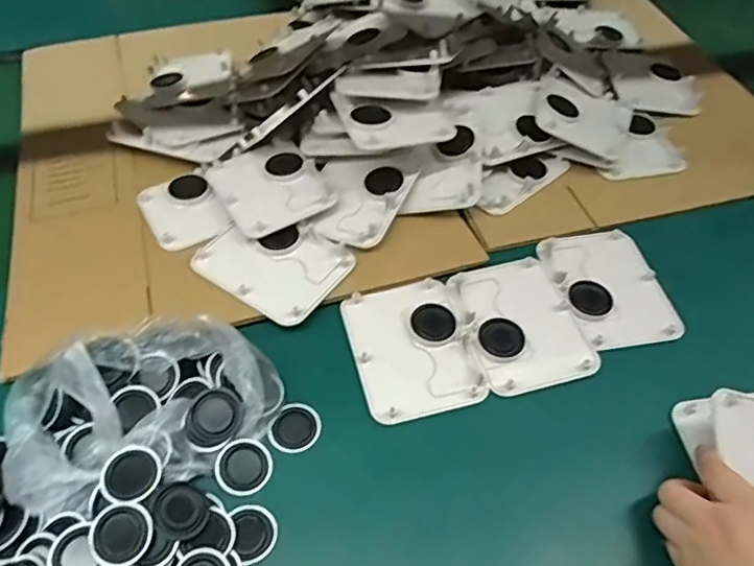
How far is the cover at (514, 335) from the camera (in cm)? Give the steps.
Endpoints: (500, 264), (549, 387)
Actual span ~ 11.4 cm
Span in pixels = sqrt((549 - 500)**2 + (387 - 264)**2) = 132 px
Focal length ~ 590 px
Distance = focal length * actual span / span in pixels = 590 * 11.4 / 132 = 51.0 cm
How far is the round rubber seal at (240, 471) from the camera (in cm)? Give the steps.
Endpoints: (214, 468), (273, 468)
Actual span ~ 4.3 cm
Span in pixels = 273 - 214 = 59 px
Distance = focal length * actual span / span in pixels = 590 * 4.3 / 59 = 43.0 cm
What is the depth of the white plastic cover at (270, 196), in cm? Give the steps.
Endpoints: (224, 206), (316, 168)
Actual span ~ 9.9 cm
Span in pixels = sqrt((316 - 224)**2 + (206 - 168)**2) = 100 px
Distance = focal length * actual span / span in pixels = 590 * 9.9 / 100 = 58.4 cm
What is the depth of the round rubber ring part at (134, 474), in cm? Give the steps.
Endpoints: (101, 473), (161, 473)
Actual span ~ 4.1 cm
Span in pixels = 161 - 101 = 60 px
Distance = focal length * actual span / span in pixels = 590 * 4.1 / 60 = 40.3 cm
